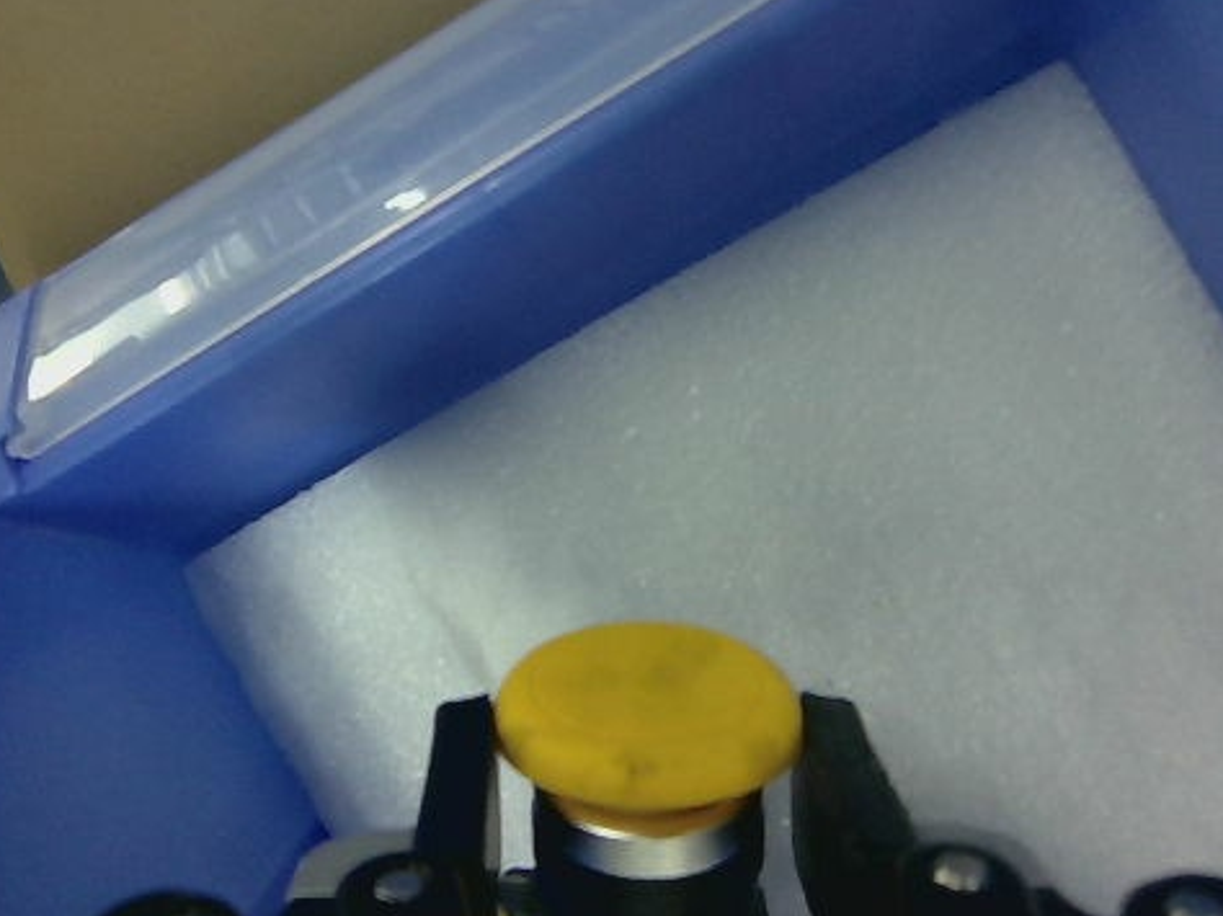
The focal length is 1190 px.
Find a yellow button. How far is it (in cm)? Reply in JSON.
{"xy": [620, 716], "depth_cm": 14.0}
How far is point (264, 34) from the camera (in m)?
0.235
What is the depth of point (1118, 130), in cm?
20.0
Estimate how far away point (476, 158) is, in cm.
17.6
